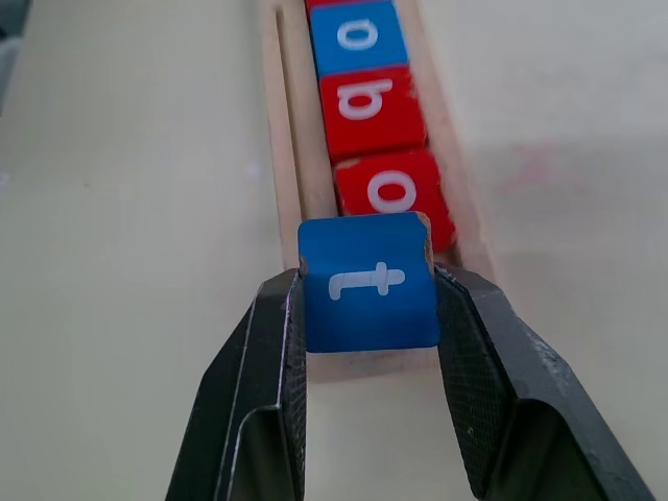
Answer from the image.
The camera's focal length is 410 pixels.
1. Tell me: the red block near (372,112) or the blue block near (370,289), which is nearer the camera?
The blue block.
2. To grasp the blue block near (370,289), what opening width is needed? In centimetres, please.
Approximately 2.9 cm.
3. Before I do anything, I need to know how wide the red block near (372,112) is. In centimetres, please.
Approximately 3.0 cm.
4. Find the distance between the red block near (372,112) and the blue block near (370,289). In centimetres, please.
Approximately 6.4 cm.
